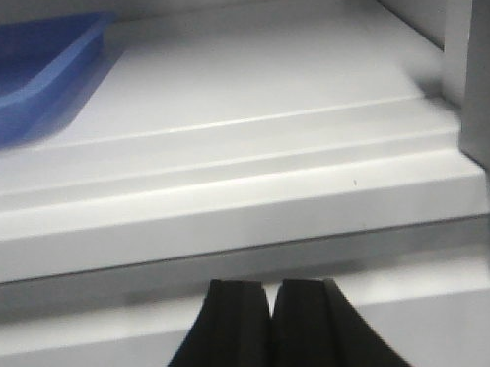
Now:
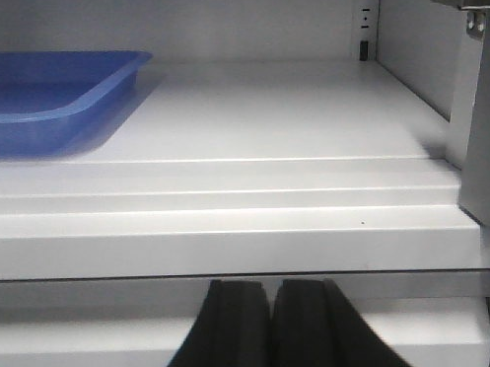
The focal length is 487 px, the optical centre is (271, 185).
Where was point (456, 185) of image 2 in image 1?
[456, 127]
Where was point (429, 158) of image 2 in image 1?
[424, 97]
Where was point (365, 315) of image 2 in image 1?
[370, 274]
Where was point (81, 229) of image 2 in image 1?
[56, 224]
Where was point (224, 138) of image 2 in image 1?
[202, 100]
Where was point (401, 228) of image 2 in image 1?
[399, 183]
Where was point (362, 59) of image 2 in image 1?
out of view
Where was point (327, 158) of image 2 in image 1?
[314, 110]
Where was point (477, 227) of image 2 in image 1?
[481, 172]
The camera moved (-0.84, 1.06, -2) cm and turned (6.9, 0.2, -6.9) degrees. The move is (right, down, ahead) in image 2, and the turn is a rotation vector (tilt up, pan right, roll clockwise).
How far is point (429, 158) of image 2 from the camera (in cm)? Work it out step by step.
Match in image 1: (424, 97)
Lens distortion: small
Corrected for the turn = (424, 97) rotated by (-6.9, -0.2, 6.9) degrees = (426, 175)
Parallax in y = 175 - 158 = 17 px
Pixels from centre = 175 - 185 = -10 px
Depth = (focal length * move down - pixels from centre * move ahead) / parallax = (487 * 1.06 - (-10) * (-2)) / 17 = (516.22 - 20) / 17 = 496.22 / 17 = 29.2 cm
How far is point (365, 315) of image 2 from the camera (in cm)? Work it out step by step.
Match in image 1: (370, 274)
Lens distortion: small
Corrected for the turn = (370, 274) rotated by (-6.9, -0.2, 6.9) degrees = (356, 348)
Parallax in y = 348 - 315 = 33 px
Pixels from centre = 348 - 185 = 163 px
Depth = (focal length * move down - pixels from centre * move ahead) / parallax = (487 * 1.06 - 163 * (-2)) / 33 = (516.22 - (-326)) / 33 = 842.22 / 33 = 25.5 cm
